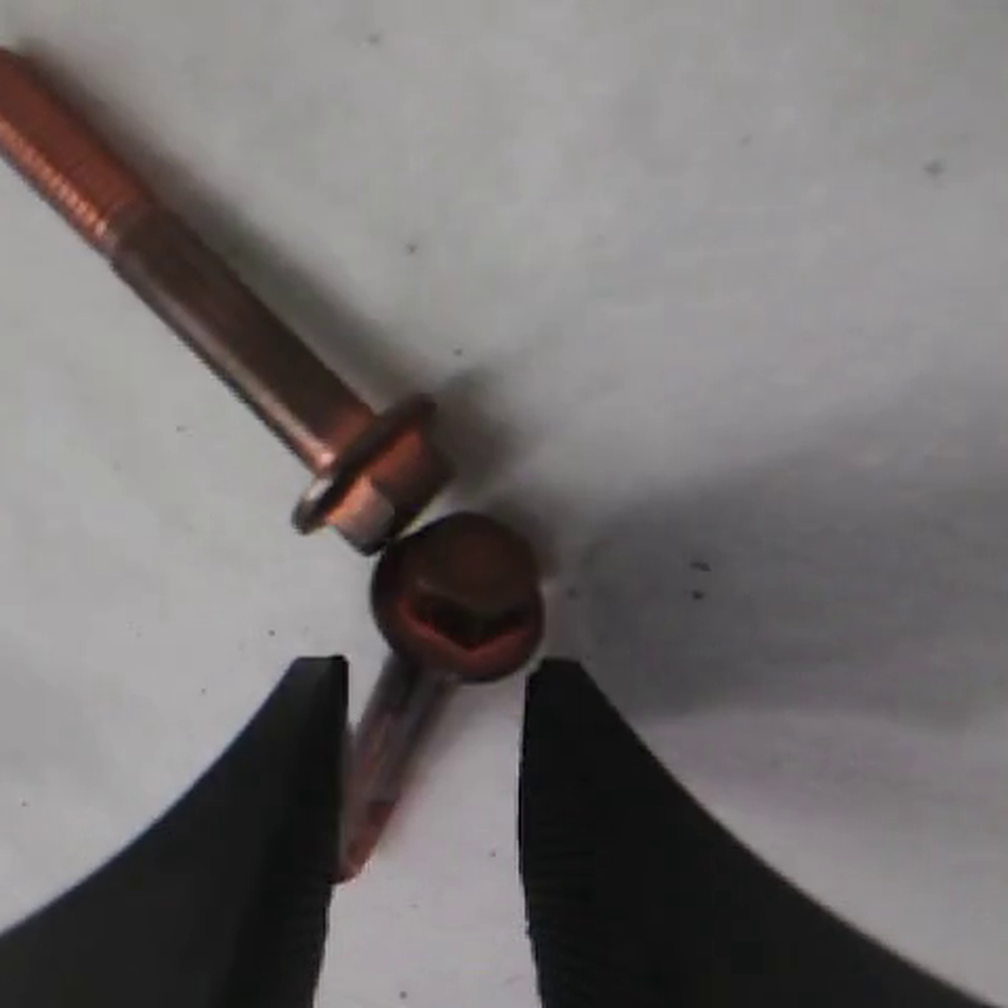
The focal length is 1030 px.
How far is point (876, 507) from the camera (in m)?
0.10
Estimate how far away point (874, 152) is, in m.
0.09
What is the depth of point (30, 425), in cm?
15.0
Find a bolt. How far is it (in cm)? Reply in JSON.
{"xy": [374, 463], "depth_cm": 10.8}
